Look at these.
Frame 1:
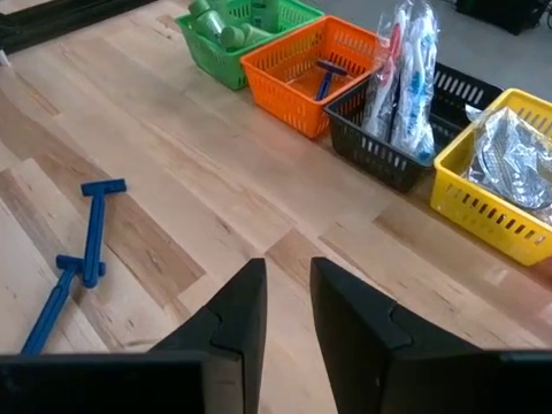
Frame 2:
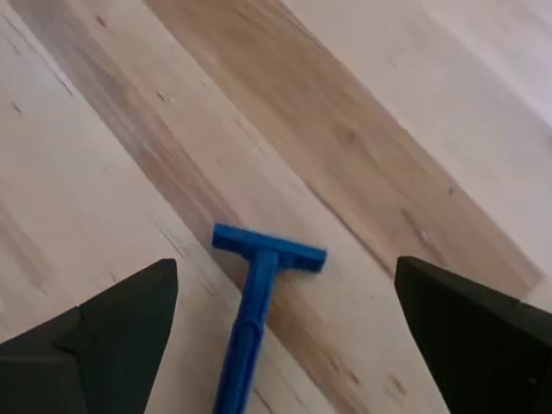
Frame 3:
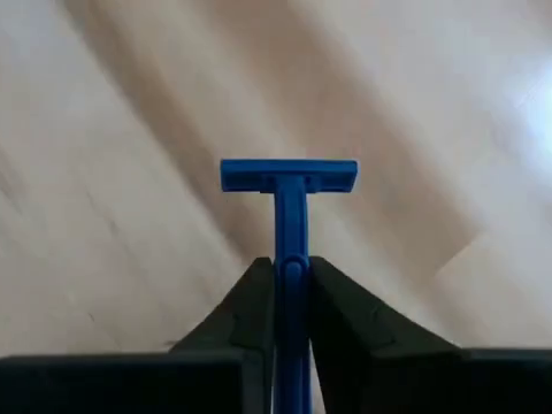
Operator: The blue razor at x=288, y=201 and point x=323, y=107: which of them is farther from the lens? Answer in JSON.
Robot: {"estimate": "point x=323, y=107"}
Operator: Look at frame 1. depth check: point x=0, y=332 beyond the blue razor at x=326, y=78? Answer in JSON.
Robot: {"estimate": false}
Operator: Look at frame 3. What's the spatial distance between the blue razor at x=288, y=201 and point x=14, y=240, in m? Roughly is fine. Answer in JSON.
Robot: {"estimate_m": 0.09}
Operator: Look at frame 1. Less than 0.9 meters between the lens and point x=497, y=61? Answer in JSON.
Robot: {"estimate": false}
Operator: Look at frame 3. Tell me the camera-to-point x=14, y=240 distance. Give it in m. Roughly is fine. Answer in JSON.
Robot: {"estimate_m": 0.12}
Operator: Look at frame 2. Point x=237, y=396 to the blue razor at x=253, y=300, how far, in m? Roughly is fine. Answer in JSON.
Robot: {"estimate_m": 0.03}
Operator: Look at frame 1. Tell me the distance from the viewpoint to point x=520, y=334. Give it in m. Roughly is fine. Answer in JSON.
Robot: {"estimate_m": 0.27}
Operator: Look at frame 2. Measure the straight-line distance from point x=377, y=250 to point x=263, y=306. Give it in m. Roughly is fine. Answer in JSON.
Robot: {"estimate_m": 0.05}
